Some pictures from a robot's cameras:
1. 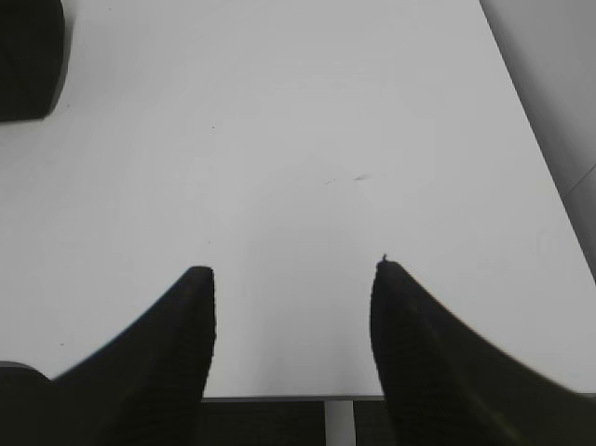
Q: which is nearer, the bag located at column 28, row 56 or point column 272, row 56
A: the bag located at column 28, row 56
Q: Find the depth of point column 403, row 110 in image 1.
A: 32.5 cm
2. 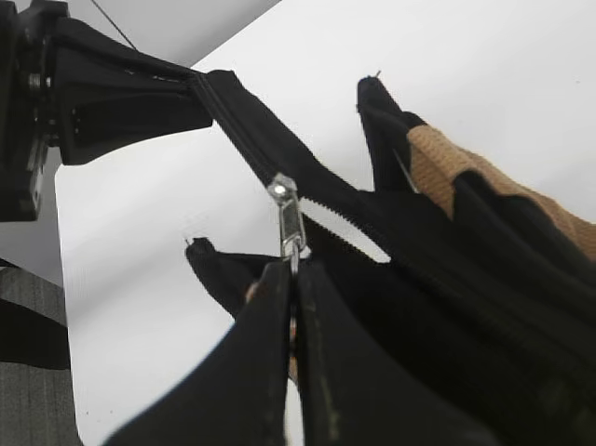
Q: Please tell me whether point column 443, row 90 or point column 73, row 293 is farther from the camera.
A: point column 73, row 293
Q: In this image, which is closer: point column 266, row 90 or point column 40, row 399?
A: point column 266, row 90
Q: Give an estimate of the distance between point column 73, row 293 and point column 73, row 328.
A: 3.9 cm
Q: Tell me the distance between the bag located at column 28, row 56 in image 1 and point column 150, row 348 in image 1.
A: 28.5 cm
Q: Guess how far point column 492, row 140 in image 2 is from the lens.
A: 33.6 cm
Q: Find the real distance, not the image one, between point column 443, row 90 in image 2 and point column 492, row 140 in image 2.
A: 6.5 cm
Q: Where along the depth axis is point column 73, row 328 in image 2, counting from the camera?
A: 42.2 cm
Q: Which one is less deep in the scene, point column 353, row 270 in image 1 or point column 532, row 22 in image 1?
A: point column 353, row 270 in image 1
